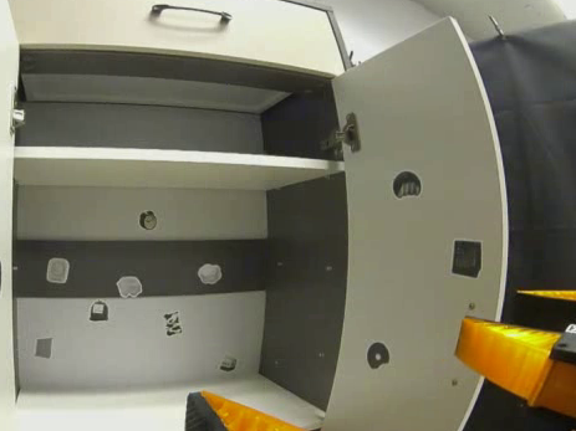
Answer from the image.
Pixel [276, 272] vs pixel [345, 344]: how much deeper into the scene is the first? (Unit: mm) Tell me briefly.
Answer:
Roughly 210 millimeters farther from the camera.
Pixel [331, 288] vs pixel [394, 104]: how much deeper into the scene is the first? (Unit: mm) Tell me briefly.
Answer:
Roughly 135 millimeters farther from the camera.
So how far away from us is pixel [42, 359] in this picture? (Unit: mm) Tell me briefly.
Answer:
Its depth is about 555 millimeters.
